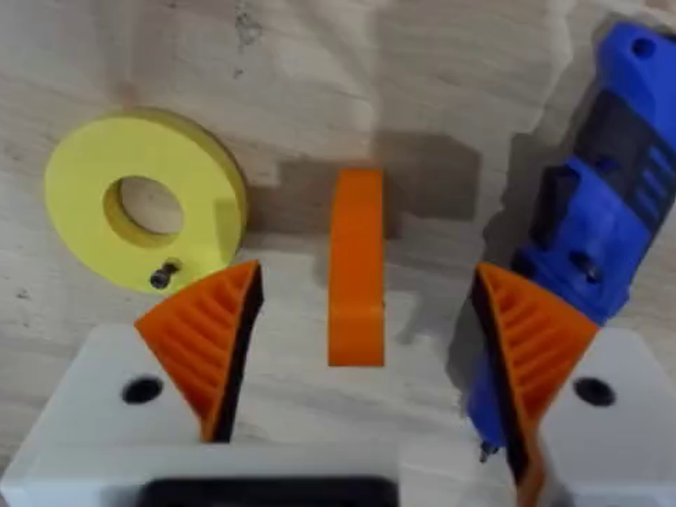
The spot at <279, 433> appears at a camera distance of 33.0 centimeters.
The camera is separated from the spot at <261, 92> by 22.2 centimeters.
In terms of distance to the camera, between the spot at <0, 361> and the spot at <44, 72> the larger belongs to the spot at <0, 361>.
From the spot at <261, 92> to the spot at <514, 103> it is 10.9 centimeters.
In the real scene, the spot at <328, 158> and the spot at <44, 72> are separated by 12.7 centimeters, point to point.
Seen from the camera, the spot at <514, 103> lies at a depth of 21.7 centimeters.
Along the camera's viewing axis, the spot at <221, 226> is 23.8 centimeters out.
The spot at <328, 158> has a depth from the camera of 23.5 centimeters.
